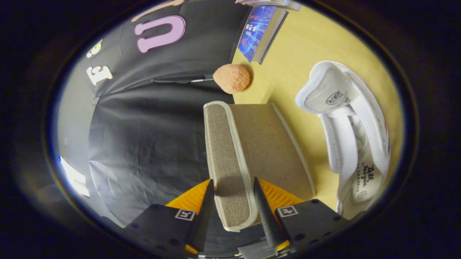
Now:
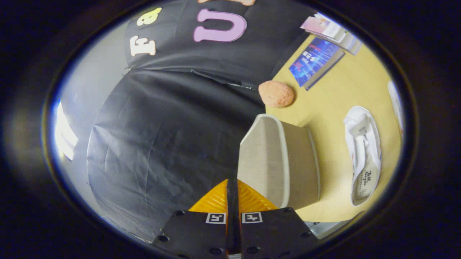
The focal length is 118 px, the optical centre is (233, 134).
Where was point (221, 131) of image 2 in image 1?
[195, 132]
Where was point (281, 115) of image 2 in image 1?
[244, 98]
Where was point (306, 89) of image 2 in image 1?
[259, 63]
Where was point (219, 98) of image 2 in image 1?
[185, 99]
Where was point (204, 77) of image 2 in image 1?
[165, 83]
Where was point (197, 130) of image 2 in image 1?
[172, 138]
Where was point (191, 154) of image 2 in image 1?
[173, 163]
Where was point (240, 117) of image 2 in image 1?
hidden
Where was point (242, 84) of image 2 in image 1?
[206, 77]
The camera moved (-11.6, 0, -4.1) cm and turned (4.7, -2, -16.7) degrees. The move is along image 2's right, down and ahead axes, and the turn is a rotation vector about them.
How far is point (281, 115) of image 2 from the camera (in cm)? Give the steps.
Same point in image 1: (244, 98)
Lens distortion: too large to triangulate
Depth ~ 49.5 cm
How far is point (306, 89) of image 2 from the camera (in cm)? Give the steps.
Same point in image 1: (259, 63)
Lens distortion: too large to triangulate
Depth ~ 35.2 cm
